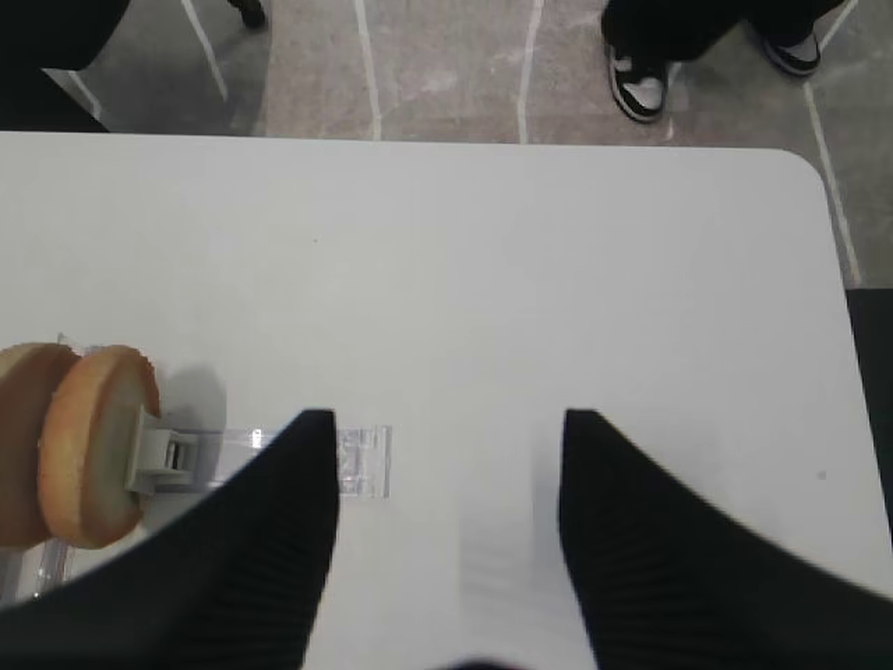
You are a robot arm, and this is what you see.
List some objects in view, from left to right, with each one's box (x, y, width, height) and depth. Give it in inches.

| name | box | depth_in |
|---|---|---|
| bread bun | [0, 343, 78, 206] | 12.0 |
| bread bun | [38, 346, 122, 203] | 11.4 |
| black and white sneaker | [606, 45, 62, 78] | 53.4 |
| black and white sneaker | [762, 34, 58, 43] | 56.6 |

